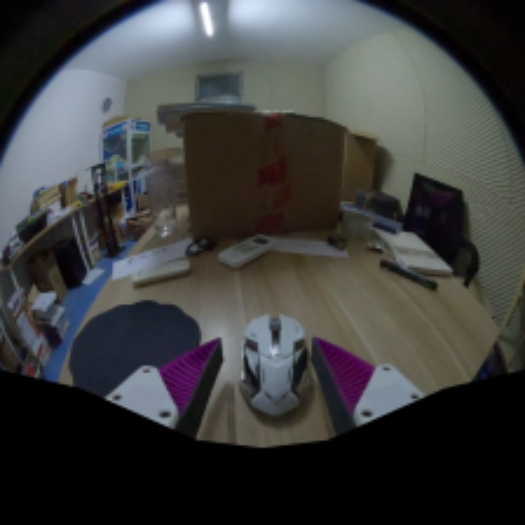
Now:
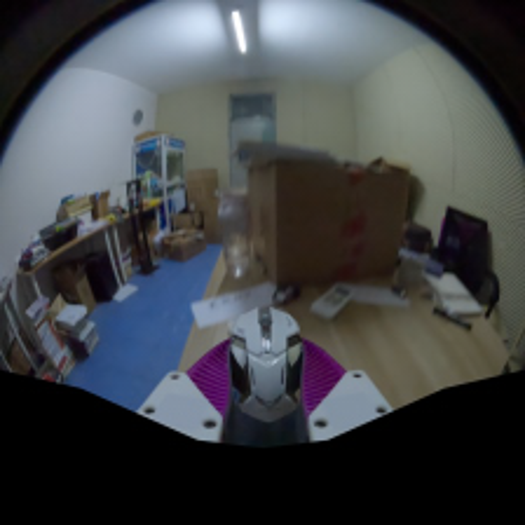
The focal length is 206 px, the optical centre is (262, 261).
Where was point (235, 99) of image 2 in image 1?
[202, 80]
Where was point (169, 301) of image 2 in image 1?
hidden
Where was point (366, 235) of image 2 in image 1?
[292, 182]
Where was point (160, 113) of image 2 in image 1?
[129, 99]
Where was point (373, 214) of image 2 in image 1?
[299, 159]
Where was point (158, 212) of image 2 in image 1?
[123, 194]
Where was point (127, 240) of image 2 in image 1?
[95, 225]
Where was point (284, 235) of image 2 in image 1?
[195, 185]
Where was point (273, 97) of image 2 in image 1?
[240, 76]
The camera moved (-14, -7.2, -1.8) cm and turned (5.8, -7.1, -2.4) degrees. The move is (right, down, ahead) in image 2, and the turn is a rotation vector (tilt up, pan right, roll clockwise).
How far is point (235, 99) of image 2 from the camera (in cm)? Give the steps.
Match in image 1: (202, 80)
Lens distortion: too large to triangulate
Depth ≈ 294.9 cm
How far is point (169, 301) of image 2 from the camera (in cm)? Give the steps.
Match in image 1: hidden, so can't triangulate
Depth ≈ 173.2 cm
